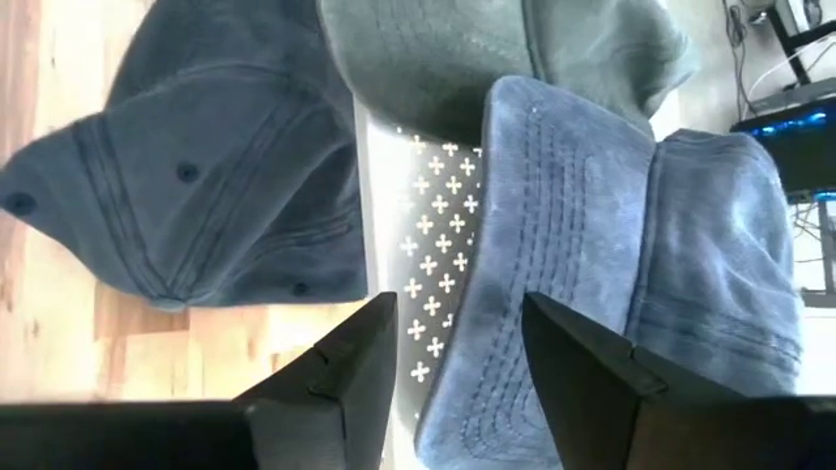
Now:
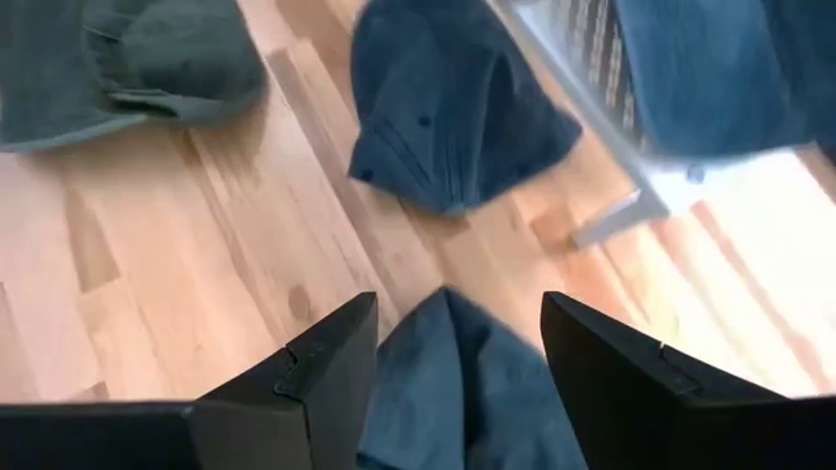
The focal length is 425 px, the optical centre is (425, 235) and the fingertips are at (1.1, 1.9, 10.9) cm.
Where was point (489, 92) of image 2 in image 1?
[310, 175]
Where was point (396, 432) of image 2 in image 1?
out of view
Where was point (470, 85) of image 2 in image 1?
[289, 156]
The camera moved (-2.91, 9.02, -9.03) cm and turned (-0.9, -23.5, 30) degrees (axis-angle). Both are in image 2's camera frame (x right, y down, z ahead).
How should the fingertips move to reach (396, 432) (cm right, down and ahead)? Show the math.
Match in image 1: out of view, so can't triangulate
Depth: about 25.2 cm
Right of the camera = (x - centre x) * depth / focal length = (396 - 425) * 25.2 / 425 = -1.7 cm
Down from the camera = (y - centre y) * depth / focal length = (432 - 235) * 25.2 / 425 = 11.7 cm
From the fingertips = (right, down, depth) - fingertips = (-1.7, 11.7, 25.2) - (1.1, 1.9, 10.9) = (-2.8, 9.8, 14.3) cm
Between the fingers? no
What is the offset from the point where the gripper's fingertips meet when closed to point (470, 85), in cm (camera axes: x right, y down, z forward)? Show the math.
Match in image 1: (289, 156)
Lens distortion: small
Without the rotation = (289, 156) rotated by (0.9, 23.5, -30) degrees = (439, 185)
Disparity in y = 185 - 85 = 100 px
Pixels from centre = 185 - 235 = -50 px
Depth = (focal length * move down - pixels from centre * move ahead) / disparity = (425 * 9.02 - (-50) * (-9.03)) / 100 = (3833.5 - 451.5) / 100 = 3382 / 100 = 33.8 cm
Right of the camera = (x - centre x) * depth / focal length = (470 - 425) * 33.8 / 425 = 3.6 cm
Down from the camera = (y - centre y) * depth / focal length = (85 - 235) * 33.8 / 425 = -11.9 cm
From the fingertips = (right, down, depth) - fingertips = (3.6, -11.9, 33.8) - (1.1, 1.9, 10.9) = (2.5, -13.8, 22.9) cm
Between the fingers? no
